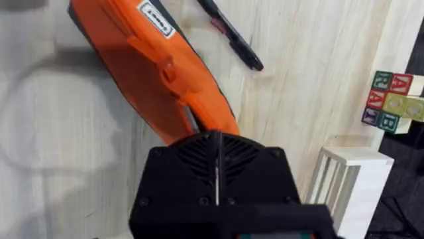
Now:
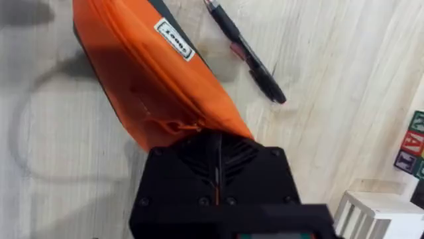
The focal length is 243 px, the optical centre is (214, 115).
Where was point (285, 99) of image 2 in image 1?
[262, 67]
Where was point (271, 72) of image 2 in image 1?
[249, 43]
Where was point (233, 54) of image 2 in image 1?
[214, 28]
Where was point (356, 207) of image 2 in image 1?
[332, 159]
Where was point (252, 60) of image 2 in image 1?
[231, 33]
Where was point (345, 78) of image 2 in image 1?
[313, 44]
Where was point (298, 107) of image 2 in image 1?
[275, 73]
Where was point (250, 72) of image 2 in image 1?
[229, 43]
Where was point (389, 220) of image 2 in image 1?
[359, 166]
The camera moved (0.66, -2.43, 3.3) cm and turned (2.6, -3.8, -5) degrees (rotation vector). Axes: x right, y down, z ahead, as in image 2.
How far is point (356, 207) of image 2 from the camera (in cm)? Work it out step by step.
Match in image 1: (332, 159)
Lens distortion: small
Corrected for the turn = (332, 159) rotated by (-2.6, 3.8, 5) degrees = (349, 184)
Shift in y = 184 - 207 = -23 px
Pixels from centre = 184 - 115 = 69 px
Depth = (focal length · move down - pixels from centre · move ahead) / shift = (243 · (-2.43) - 69 · 3.3) / (-23) = (-590.49 - 227.7) / (-23) = -818.19 / (-23) = 35.6 cm
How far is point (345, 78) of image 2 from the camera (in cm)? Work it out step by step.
Match in image 1: (313, 44)
Lens distortion: small
Corrected for the turn = (313, 44) rotated by (-2.6, 3.8, 5) degrees = (337, 64)
Shift in y = 64 - 78 = -14 px
Pixels from centre = 64 - 115 = -51 px
Depth = (focal length · move down - pixels from centre · move ahead) / shift = (243 · (-2.43) - (-51) · 3.3) / (-14) = (-590.49 - (-168.3)) / (-14) = -422.19 / (-14) = 30.2 cm
